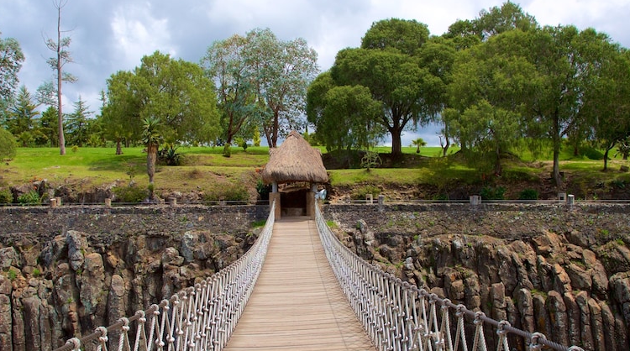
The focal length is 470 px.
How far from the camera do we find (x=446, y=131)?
27.6 m

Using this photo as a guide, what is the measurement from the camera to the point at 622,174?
1020 inches

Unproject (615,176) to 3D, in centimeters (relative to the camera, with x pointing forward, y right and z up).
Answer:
(2556, 1625, -6)

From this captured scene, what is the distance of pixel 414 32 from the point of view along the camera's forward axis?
118ft

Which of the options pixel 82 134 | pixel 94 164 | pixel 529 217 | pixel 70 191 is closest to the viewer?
pixel 529 217

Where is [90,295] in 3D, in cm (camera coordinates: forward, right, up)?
(1697, -822, -437)

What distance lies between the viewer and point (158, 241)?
1999 cm

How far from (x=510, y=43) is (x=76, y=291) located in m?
25.2

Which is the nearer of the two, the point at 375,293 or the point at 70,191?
the point at 375,293

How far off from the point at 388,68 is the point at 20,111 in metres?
44.6

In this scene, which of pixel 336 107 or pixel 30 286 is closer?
pixel 30 286

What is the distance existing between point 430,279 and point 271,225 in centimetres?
615

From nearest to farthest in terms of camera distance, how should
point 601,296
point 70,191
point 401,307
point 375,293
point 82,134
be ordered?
1. point 401,307
2. point 375,293
3. point 601,296
4. point 70,191
5. point 82,134

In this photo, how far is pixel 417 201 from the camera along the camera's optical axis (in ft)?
79.6

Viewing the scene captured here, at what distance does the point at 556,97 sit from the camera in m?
25.1

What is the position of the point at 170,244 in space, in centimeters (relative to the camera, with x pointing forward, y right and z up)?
(1964, -609, -292)

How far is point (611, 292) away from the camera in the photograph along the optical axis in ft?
51.1

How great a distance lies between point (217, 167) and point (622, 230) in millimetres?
22511

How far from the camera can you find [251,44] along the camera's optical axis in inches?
1543

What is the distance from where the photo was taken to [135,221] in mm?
20309

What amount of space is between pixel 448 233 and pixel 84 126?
52.3 metres

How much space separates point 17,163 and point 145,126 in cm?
971

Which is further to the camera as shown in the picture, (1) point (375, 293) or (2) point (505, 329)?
(1) point (375, 293)
